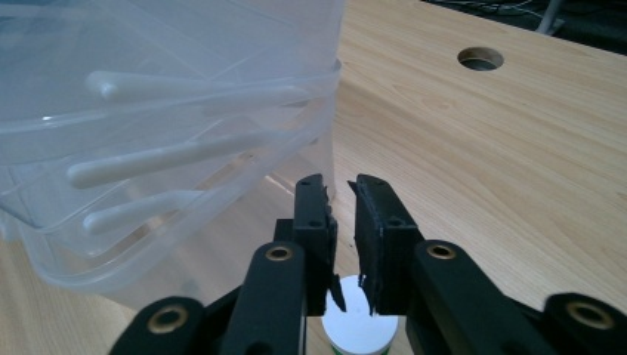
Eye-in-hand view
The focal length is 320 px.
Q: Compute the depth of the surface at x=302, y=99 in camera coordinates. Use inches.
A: Roughly 7.3 inches from the viewpoint.
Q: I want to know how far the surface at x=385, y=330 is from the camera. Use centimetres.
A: Roughly 16.2 centimetres from the viewpoint.
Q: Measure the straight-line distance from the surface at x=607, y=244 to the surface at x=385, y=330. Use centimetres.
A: 18.5 centimetres or so.
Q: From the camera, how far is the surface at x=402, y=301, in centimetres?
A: It's 7.9 centimetres away.
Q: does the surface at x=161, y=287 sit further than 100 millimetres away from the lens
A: yep
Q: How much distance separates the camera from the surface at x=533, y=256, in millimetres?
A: Somewhere near 227 millimetres.
